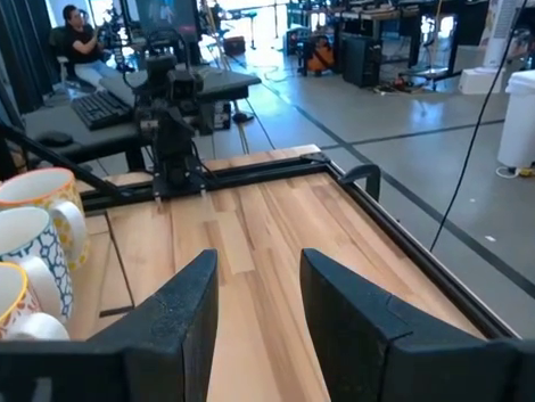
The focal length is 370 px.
Q: Going 120 millimetres along the direction the fingers point: short of the handle located at (63, 208) still?
A: yep
Q: Quick one: depth of the patterned mug located at (11, 237)?
A: The camera is 326 millimetres from the patterned mug located at (11, 237).
Q: Relative to my gripper, is the patterned mug located at (11, 237) on the left or the right?
A: Should be left.
Q: Left of the end effector or right of it, where's the handle located at (63, 208)?
A: Should be left.
